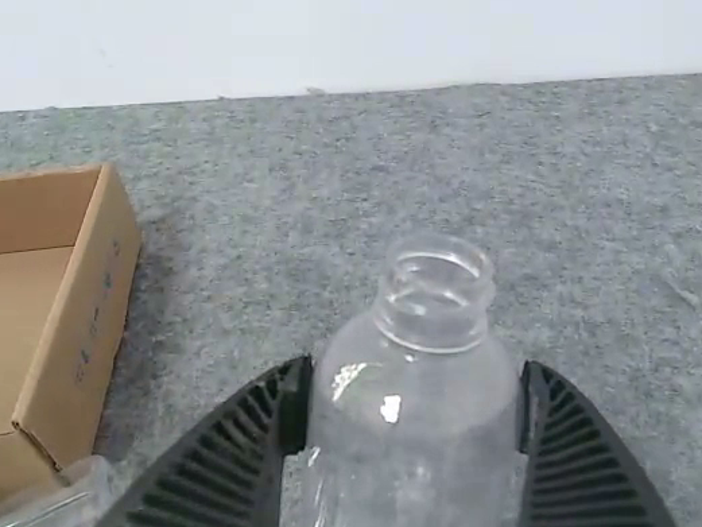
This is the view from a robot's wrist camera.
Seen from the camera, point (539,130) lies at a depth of 0.330 metres.
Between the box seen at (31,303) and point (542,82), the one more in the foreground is the box seen at (31,303).
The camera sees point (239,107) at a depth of 0.379 metres.
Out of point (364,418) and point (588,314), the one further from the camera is point (588,314).
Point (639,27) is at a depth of 0.337 metres.
